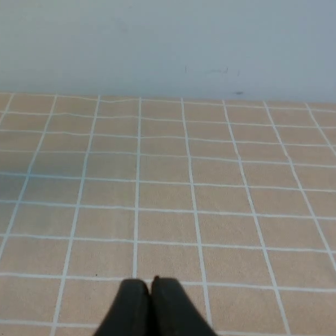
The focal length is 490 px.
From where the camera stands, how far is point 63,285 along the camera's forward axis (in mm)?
324

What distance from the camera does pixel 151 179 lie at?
0.437 meters

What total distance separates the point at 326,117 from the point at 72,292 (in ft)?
1.178

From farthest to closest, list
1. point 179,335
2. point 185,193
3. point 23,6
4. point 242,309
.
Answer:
point 23,6
point 185,193
point 242,309
point 179,335

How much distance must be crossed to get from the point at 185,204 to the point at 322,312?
0.136m

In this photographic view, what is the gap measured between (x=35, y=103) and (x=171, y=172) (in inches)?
8.08

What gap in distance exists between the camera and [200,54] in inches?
22.57

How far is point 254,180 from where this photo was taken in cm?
44.3

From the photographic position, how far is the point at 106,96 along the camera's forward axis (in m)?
0.581

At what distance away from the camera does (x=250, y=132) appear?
519 millimetres

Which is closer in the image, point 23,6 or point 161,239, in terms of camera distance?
point 161,239

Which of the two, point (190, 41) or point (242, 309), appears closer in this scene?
point (242, 309)

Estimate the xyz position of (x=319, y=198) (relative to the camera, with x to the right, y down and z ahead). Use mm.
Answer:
(126, 25, 424)

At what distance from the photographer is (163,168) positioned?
45.2 centimetres

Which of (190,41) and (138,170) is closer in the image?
(138,170)

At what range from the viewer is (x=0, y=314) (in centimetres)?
29.9

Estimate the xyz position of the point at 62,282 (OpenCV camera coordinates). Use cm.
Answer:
(-7.1, 7.7, 32.6)

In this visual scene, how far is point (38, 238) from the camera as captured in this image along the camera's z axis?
36.2 centimetres

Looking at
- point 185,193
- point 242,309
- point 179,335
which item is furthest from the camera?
point 185,193

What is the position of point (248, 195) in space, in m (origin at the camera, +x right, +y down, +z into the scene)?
(0.068, 0.024, 0.423)

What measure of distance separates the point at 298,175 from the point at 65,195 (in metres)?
0.207

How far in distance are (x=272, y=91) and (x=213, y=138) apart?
13.9 cm

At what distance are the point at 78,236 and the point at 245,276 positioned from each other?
0.409ft
